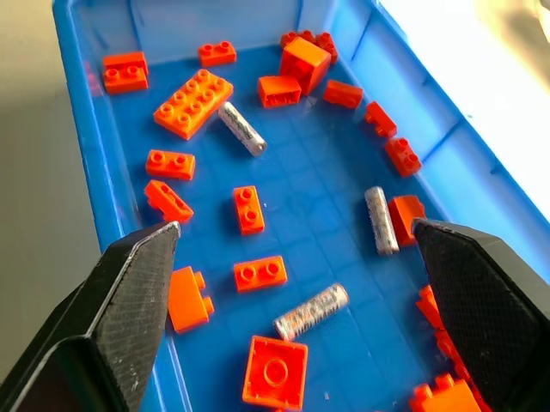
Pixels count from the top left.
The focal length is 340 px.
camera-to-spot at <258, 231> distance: 0.220m
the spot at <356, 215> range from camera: 0.241m
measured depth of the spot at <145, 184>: 0.224m
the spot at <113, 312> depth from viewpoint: 0.061m
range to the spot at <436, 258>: 0.088m
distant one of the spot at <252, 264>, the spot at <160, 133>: the spot at <160, 133>
